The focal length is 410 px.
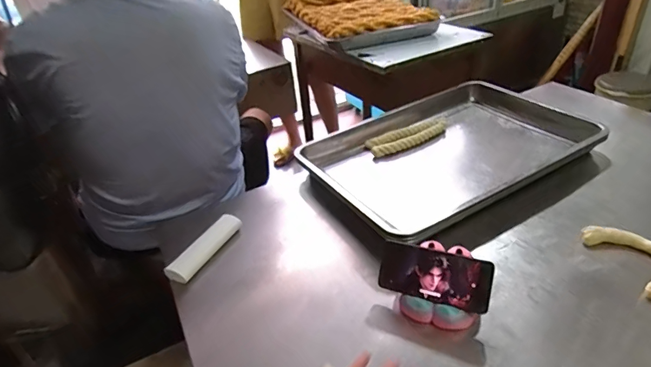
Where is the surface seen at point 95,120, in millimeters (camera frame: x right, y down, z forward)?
(-429, -117, 770)

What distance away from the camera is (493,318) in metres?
0.589

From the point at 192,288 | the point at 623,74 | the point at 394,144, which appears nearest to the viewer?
the point at 192,288

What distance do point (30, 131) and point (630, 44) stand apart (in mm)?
2330

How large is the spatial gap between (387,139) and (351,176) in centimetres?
13.0

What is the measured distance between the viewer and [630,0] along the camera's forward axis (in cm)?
180.5

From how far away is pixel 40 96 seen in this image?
738 mm

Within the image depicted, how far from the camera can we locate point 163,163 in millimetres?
862

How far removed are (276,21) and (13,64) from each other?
3.898 ft

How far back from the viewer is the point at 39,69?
2.321 ft

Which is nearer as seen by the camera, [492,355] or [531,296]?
[492,355]

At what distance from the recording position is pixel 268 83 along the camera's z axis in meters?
1.550

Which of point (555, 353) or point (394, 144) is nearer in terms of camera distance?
point (555, 353)

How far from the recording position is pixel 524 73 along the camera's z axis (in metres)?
2.189

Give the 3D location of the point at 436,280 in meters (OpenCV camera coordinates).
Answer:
(0.160, 0.139, 0.592)

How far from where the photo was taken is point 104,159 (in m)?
0.850

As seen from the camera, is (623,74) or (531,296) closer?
(531,296)

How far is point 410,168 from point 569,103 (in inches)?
22.41

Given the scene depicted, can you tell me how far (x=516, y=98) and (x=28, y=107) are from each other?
1.087 metres

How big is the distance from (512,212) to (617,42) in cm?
170.3

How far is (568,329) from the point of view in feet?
1.865

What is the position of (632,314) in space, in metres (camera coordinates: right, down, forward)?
(0.428, 0.183, 0.575)

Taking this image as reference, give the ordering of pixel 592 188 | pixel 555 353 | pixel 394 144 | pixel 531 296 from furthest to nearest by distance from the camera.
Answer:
pixel 394 144 > pixel 592 188 > pixel 531 296 > pixel 555 353
